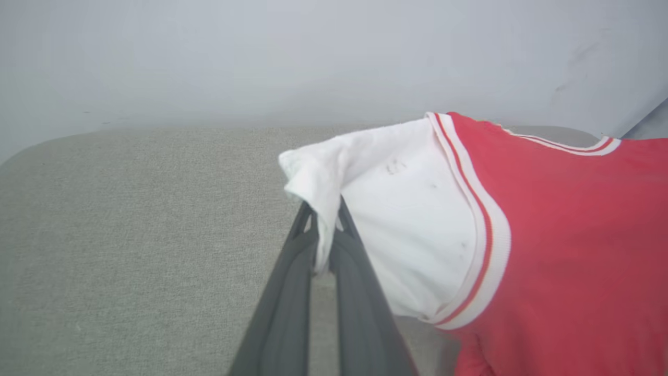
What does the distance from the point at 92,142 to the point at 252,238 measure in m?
0.295

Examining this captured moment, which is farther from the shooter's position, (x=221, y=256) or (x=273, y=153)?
(x=273, y=153)

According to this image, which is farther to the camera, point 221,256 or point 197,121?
point 197,121

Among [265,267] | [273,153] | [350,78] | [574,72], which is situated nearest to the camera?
[265,267]

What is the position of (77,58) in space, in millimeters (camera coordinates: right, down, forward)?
(-426, -203, 403)

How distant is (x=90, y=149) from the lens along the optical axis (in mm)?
340

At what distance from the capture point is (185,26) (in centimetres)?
40.4

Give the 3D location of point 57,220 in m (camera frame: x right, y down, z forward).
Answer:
(-0.293, 0.044, 0.258)

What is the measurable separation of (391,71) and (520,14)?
0.273 meters

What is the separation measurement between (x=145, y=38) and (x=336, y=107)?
363 mm

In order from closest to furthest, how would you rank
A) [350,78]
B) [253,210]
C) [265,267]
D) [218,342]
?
[218,342] < [265,267] < [253,210] < [350,78]

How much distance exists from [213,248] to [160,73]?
0.376 m

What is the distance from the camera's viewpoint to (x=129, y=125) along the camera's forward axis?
1.672 ft

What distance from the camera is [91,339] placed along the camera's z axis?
193mm

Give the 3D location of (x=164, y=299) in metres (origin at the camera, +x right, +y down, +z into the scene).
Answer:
(-0.147, 0.105, 0.219)

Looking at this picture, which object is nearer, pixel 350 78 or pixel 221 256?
pixel 221 256

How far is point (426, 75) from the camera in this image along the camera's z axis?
0.553 m

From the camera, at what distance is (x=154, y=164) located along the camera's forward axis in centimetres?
32.5

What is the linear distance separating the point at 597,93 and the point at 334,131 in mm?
819

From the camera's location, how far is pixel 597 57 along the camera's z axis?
0.594 metres

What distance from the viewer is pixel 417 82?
560 millimetres

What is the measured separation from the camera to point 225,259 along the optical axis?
24.8cm

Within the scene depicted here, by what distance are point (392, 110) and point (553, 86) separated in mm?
439
